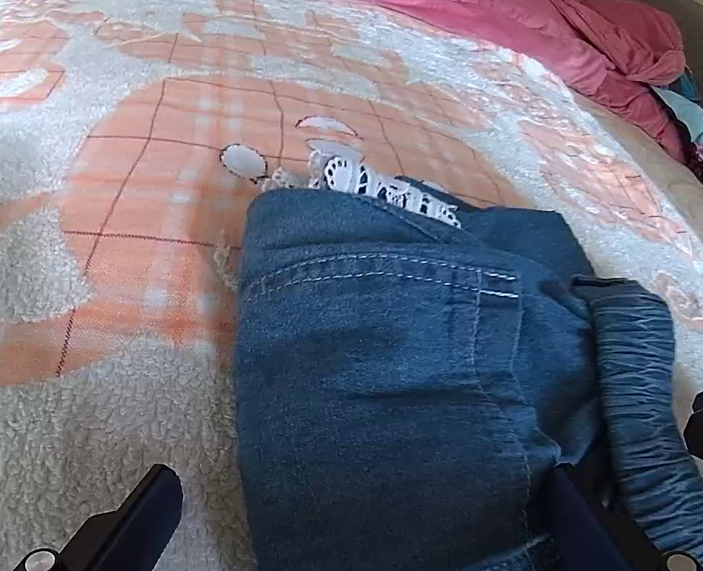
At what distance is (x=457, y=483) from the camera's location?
0.314 feet

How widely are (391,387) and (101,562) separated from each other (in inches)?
3.21

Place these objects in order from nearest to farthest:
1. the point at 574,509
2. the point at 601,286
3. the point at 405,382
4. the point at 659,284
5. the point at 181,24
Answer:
1. the point at 574,509
2. the point at 405,382
3. the point at 601,286
4. the point at 659,284
5. the point at 181,24

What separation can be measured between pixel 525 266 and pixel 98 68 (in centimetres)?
29.9

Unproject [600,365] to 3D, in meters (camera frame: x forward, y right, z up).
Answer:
(0.127, 0.081, -0.023)

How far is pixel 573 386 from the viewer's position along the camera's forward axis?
12.4 centimetres

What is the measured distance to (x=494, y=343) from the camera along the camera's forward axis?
0.411 ft

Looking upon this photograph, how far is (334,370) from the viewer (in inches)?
4.60

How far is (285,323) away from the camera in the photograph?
128 mm

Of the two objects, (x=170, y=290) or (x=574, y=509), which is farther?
(x=170, y=290)

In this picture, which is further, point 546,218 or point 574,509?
point 546,218

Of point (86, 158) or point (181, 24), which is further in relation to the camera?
point (181, 24)

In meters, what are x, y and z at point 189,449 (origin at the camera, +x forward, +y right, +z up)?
(0.119, -0.048, -0.047)

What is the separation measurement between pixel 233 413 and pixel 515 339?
9.0 centimetres

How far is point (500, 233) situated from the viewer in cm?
20.4

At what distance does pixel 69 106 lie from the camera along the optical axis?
21.3 centimetres

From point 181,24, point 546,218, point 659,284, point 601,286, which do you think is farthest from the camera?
point 181,24

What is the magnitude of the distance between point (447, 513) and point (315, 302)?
68mm

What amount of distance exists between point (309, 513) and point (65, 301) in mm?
112

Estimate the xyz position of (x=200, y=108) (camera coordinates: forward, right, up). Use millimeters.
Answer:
(245, -90, 109)

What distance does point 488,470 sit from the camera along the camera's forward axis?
0.098m

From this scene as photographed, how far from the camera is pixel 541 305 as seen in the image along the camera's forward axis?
13.3 cm

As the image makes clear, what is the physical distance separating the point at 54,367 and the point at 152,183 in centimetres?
10.1
